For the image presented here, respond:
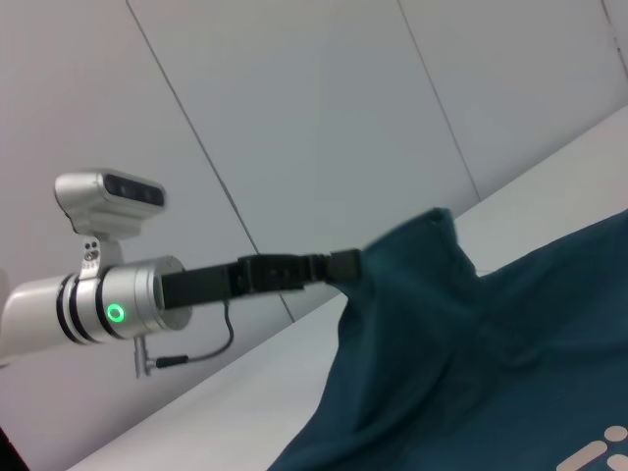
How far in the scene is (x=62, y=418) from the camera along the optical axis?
79.1 cm

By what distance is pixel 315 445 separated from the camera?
0.486 m

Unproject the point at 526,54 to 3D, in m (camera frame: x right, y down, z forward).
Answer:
(0.361, -0.320, 1.048)

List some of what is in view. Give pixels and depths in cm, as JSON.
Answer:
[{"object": "shirt", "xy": [491, 373], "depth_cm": 48.3}]

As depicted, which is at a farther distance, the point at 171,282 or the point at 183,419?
the point at 183,419

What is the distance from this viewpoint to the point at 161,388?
2.744 ft

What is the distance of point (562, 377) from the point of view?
0.441 metres

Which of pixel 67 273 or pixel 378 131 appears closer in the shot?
pixel 67 273

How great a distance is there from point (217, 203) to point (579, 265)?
49.6cm

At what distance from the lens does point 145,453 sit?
69.8 centimetres

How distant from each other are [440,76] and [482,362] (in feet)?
2.038

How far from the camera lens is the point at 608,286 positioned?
1.752ft

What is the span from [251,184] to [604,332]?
0.532 metres

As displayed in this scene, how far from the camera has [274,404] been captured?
25.78 inches

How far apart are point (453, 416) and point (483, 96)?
70.0cm

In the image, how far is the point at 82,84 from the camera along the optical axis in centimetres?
76.9

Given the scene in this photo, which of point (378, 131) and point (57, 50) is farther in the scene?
point (378, 131)

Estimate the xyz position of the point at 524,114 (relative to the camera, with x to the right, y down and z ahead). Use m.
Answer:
(0.362, -0.217, 1.058)
